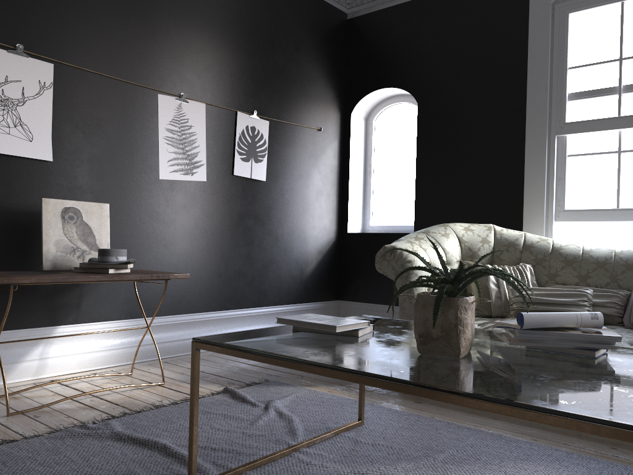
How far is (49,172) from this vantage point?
11.9 ft

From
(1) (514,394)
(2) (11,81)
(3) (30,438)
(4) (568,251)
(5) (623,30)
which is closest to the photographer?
(1) (514,394)

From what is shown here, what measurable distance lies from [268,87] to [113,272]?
8.67ft

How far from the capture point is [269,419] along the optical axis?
2838 mm

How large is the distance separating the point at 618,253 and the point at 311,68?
3.41m

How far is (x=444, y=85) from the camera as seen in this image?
536cm

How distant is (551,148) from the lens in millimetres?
4607

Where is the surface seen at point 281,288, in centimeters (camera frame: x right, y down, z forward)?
(-34, 39, 539)

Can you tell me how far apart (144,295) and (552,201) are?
3.40 metres

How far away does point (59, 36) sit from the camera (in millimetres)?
3650

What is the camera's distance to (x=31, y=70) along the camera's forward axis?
352cm

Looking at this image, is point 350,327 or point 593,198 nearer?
point 350,327

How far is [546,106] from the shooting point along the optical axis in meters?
4.61

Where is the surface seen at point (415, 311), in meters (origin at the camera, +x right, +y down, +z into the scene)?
(0.33, 0.21, 1.82)

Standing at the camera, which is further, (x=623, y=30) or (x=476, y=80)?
(x=476, y=80)

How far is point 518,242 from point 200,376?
2.55 m

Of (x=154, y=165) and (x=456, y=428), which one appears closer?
(x=456, y=428)

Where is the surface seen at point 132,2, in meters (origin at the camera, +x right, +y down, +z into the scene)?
(-1.36, -1.82, 4.06)

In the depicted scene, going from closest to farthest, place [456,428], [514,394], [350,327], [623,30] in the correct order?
[514,394] < [350,327] < [456,428] < [623,30]

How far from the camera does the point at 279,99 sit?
5.30 m

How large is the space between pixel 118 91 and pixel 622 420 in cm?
384

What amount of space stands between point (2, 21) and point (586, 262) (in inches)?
164

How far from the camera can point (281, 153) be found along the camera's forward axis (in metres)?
5.35
